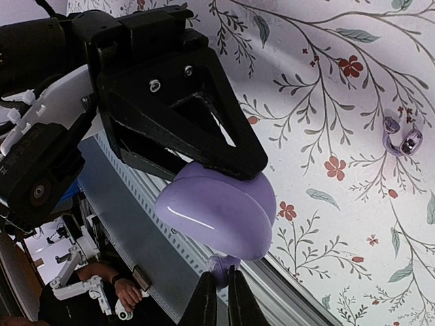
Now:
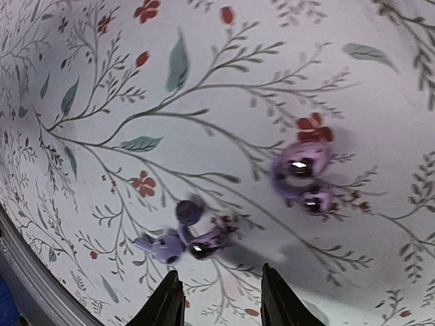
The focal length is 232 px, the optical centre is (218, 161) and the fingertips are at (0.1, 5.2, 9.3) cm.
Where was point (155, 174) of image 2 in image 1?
[365, 61]
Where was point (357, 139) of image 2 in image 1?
out of view
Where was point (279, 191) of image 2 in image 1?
out of view
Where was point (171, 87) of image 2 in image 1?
[397, 5]
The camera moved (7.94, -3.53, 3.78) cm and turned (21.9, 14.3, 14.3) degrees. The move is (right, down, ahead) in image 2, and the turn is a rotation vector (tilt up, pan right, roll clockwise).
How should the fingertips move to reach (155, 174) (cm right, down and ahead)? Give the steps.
Same point in image 1: (365, 61)
Lens distortion: too large to triangulate
Depth by eye ≈ 11.6 cm
Right of the camera = (x − centre x) × depth ÷ focal length = (155 − 218) × 11.6 ÷ 232 = -3.1 cm
Down from the camera = (y − centre y) × depth ÷ focal length = (174 − 161) × 11.6 ÷ 232 = 0.6 cm
From the fingertips = (right, down, depth) − fingertips = (-3.1, 0.6, 11.6) − (0.1, 5.2, 9.3) = (-3.2, -4.6, 2.3) cm
Is that point where the fingertips would close? no
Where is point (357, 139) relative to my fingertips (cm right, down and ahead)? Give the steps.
Same point in image 1: out of view, so can't triangulate
Depth by eye ≈ 7.8 cm
Right of the camera ≈ 5.4 cm
Down from the camera ≈ -0.8 cm
From the fingertips = (right, down, depth) − fingertips = (5.4, -0.8, 7.8) − (0.1, 5.2, 9.3) = (5.3, -6.0, -1.5) cm
Is that point where the fingertips would close? no
